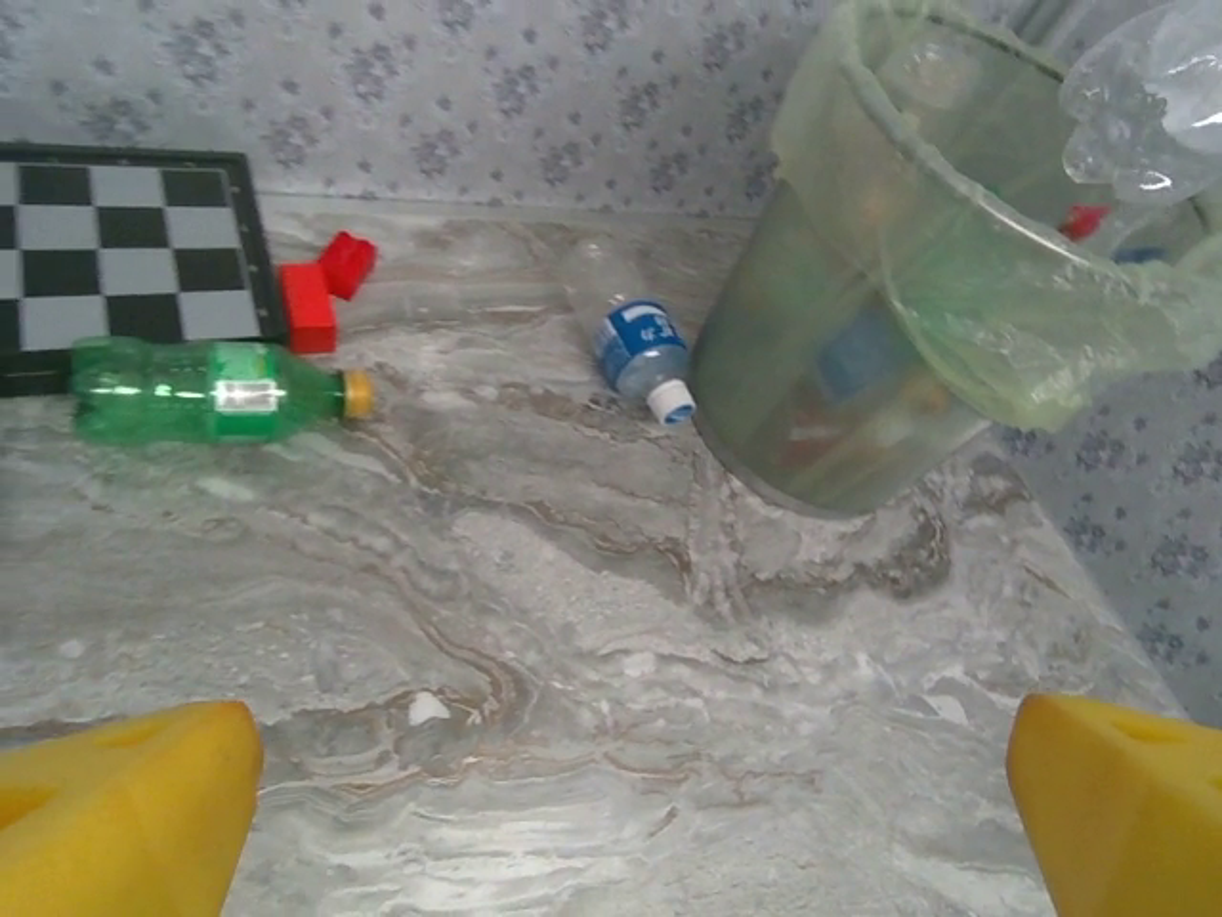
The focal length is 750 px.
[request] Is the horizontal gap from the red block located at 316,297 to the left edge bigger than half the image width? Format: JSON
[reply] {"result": "no"}
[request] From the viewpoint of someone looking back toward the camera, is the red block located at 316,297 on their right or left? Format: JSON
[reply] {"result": "right"}
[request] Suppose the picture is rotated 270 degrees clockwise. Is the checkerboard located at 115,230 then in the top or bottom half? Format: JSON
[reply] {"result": "bottom"}
